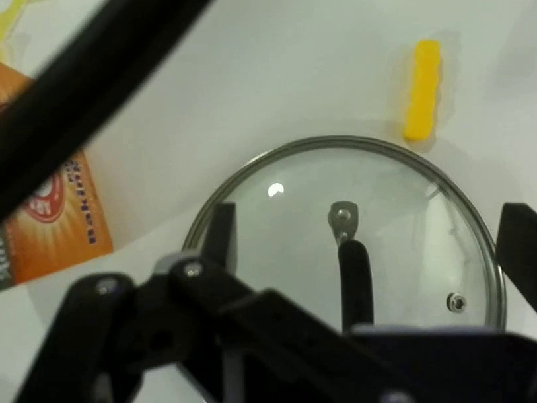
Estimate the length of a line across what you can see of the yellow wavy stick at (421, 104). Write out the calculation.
Physical span: about 5.5 cm
Edges: (416, 141), (431, 39)
Span in pixels = sqrt((431 - 416)^2 + (141 - 39)^2) = 103 px
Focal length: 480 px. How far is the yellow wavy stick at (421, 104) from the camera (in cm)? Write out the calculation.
Distance from the camera = focal length * physical span / span in pixels = 480 * 5.5 / 103 = 25.6 cm
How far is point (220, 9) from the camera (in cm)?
27.0
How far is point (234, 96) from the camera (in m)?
0.267
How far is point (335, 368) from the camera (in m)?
0.076
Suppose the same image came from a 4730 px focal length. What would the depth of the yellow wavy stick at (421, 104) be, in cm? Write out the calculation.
Distance from the camera = focal length * physical span / span in pixels = 4730 * 5.5 / 103 = 252.6 cm
